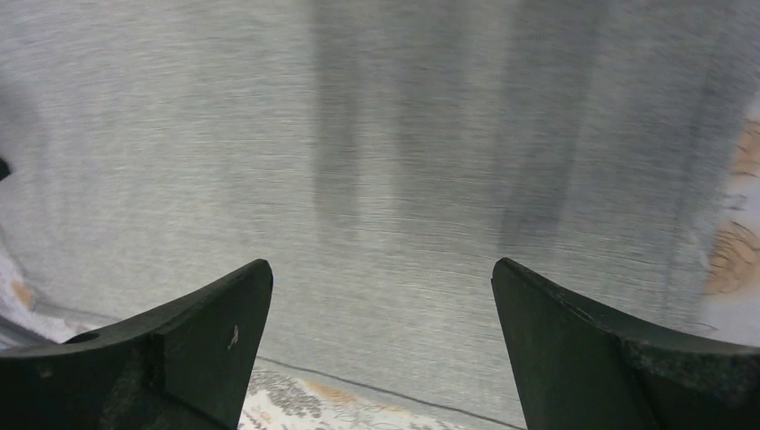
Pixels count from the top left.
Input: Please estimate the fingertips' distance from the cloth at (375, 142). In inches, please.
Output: Close to 2.1 in.
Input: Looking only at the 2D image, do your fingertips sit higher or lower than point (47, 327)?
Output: The fingertips are higher in the 2D image.
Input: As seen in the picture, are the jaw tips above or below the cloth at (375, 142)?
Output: The jaw tips appear below the cloth at (375, 142) in the picture.
